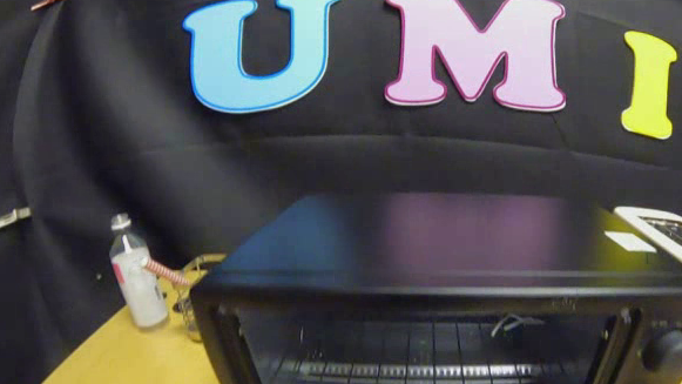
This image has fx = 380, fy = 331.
Input: Check whether the surface at (445,54) lies at a greater depth than the black toaster oven located at (457,262). Return JSON.
Output: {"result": true}
Input: What's the depth of the surface at (162,123) in this frame (centimeters)? Return JSON.
Output: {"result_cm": 78.2}
Input: Can you tell me whether the surface at (164,52) or the surface at (448,228) is closer to the camera? Return JSON.
Output: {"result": "surface at (448,228)"}
Input: Which is closer to where the photo was taken from, the surface at (667,281) or the surface at (441,202)? Return JSON.
Output: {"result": "surface at (667,281)"}
